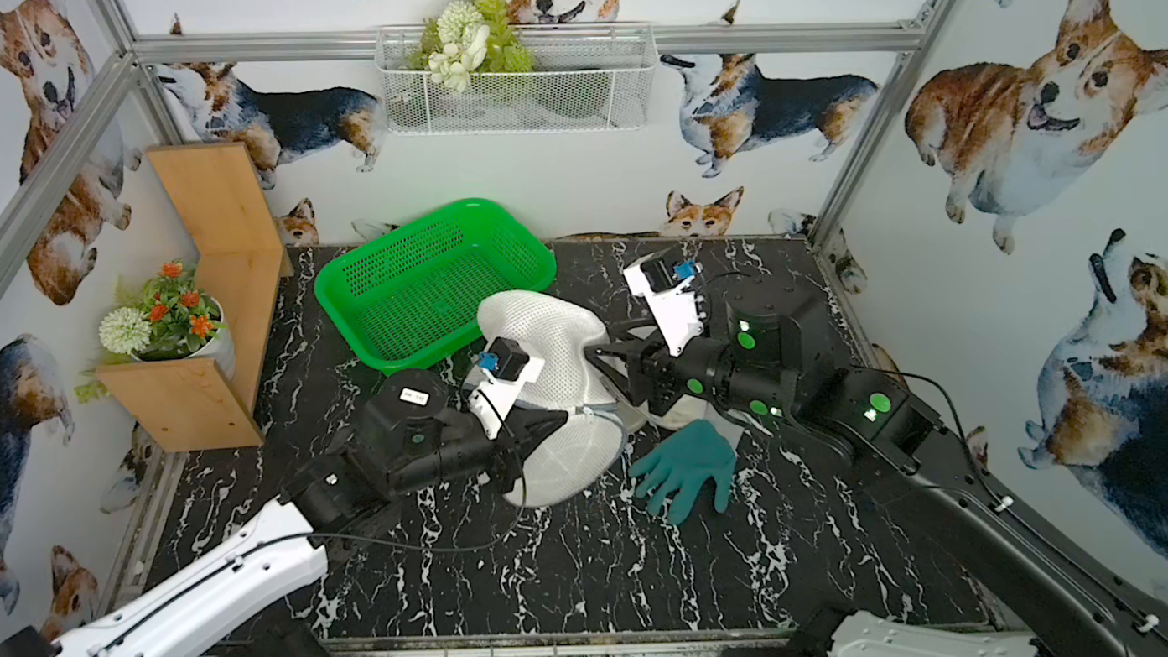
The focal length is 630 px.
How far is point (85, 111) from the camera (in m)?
0.832
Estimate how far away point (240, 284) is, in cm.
108.3
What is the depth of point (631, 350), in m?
0.577
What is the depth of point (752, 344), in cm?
49.7
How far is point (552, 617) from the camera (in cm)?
81.2
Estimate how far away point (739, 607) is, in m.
0.820
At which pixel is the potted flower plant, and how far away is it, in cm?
(171, 317), 84.0 cm
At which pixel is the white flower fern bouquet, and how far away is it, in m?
(463, 42), 0.810 m
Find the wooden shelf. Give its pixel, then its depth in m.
(185, 404), 0.853 m
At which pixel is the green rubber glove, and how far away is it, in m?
(697, 451), 0.945 m
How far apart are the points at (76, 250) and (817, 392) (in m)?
0.888
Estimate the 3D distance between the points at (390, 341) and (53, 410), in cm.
48.1
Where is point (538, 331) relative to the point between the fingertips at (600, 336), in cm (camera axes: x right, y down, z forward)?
-6.7, -0.6, -1.1
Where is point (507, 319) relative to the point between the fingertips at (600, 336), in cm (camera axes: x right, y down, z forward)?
-9.9, -1.9, -1.1
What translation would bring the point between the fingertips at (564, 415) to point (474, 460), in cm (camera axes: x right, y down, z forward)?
-9.4, 2.8, -7.4
